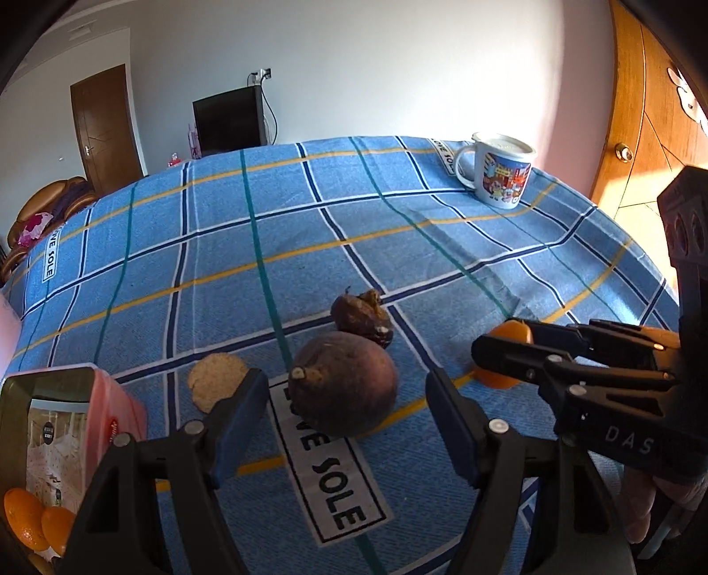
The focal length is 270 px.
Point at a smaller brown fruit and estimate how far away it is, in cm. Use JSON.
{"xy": [361, 316], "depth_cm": 13.9}
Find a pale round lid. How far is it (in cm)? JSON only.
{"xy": [217, 383], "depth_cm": 11.2}
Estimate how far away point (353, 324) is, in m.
0.14
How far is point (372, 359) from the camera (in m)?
0.11
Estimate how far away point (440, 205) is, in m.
0.31
